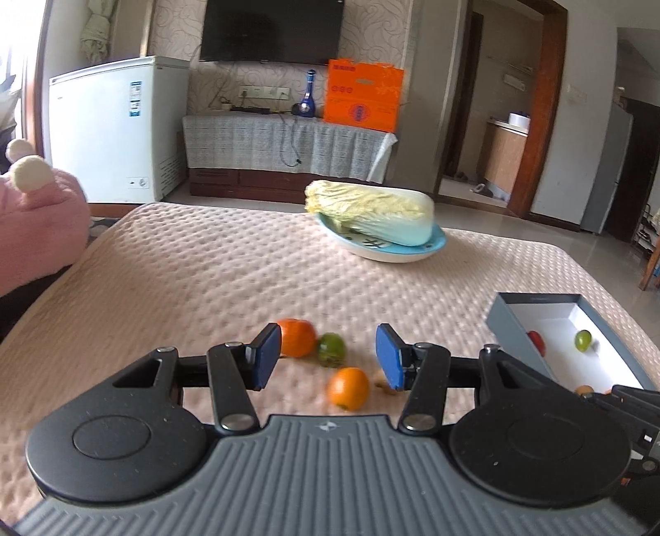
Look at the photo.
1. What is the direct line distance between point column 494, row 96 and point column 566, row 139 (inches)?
48.5 inches
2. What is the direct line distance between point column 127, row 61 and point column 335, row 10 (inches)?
50.2 inches
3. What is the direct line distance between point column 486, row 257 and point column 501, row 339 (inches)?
9.1 inches
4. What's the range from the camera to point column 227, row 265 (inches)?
14.5 inches
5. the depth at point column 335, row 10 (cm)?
148.1 centimeters
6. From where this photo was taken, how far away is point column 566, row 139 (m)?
1.955 meters
